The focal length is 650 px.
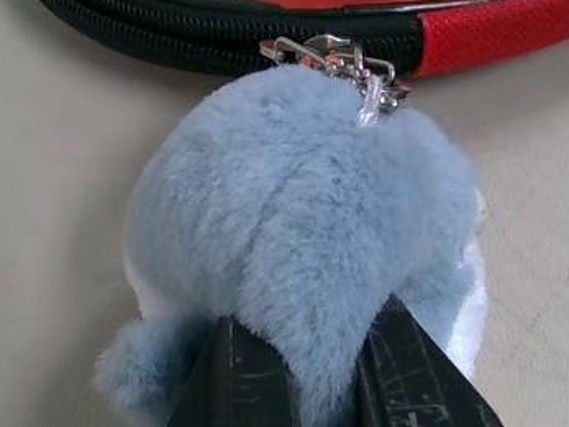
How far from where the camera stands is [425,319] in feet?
0.31

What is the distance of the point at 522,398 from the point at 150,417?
9.0cm

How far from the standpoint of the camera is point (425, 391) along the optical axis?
0.225ft

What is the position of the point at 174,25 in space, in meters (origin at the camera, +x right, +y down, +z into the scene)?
(-0.026, -0.045, 0.154)

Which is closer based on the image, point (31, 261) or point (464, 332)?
point (464, 332)

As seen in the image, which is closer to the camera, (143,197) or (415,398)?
(415,398)

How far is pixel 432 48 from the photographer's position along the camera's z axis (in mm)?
150

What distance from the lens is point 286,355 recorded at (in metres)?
0.07

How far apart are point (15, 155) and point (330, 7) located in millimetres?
87

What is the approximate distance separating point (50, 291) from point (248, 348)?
0.09 metres

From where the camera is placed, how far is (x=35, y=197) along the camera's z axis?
0.16 metres

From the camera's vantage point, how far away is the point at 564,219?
0.521 ft

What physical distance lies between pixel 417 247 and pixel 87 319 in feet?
0.28

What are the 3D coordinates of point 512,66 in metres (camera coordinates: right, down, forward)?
(0.059, -0.038, 0.172)

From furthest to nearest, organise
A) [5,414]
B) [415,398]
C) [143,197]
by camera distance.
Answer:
[5,414], [143,197], [415,398]

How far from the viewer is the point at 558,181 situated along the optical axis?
6.39 inches

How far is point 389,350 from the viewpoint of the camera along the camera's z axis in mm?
73
